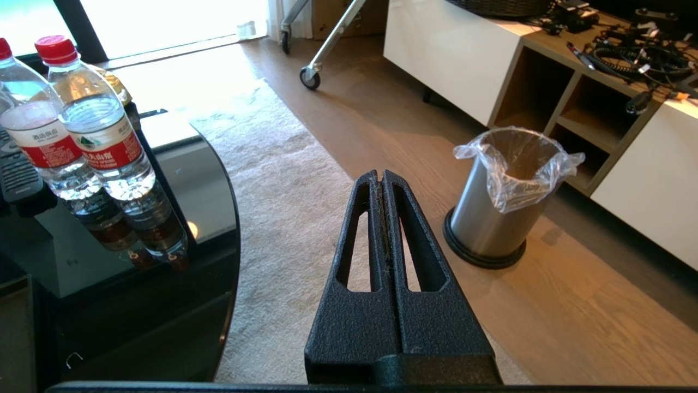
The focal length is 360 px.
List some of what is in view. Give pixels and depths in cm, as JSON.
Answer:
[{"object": "rug", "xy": [289, 179], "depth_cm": 115.1}]

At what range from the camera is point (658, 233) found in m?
0.866

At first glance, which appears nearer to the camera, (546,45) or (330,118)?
(546,45)

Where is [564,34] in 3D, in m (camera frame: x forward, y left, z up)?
(0.979, -0.601, 0.473)

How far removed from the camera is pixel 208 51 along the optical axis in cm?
174.4

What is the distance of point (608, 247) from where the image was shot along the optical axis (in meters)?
1.001

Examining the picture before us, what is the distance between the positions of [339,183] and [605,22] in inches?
36.51

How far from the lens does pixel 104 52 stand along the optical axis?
1.599 metres

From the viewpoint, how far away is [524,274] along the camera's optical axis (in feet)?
3.078

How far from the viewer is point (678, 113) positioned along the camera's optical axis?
0.737 meters

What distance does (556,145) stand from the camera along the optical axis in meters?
0.808

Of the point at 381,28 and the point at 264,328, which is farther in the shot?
the point at 381,28

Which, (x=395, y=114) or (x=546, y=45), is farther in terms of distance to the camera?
(x=395, y=114)

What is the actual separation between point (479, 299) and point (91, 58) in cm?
185.4

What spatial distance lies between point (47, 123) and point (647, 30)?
1351 mm

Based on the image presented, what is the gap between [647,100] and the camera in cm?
75.4

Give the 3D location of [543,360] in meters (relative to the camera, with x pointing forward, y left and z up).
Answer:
(0.787, -0.434, -0.348)

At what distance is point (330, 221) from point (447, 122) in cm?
69.0
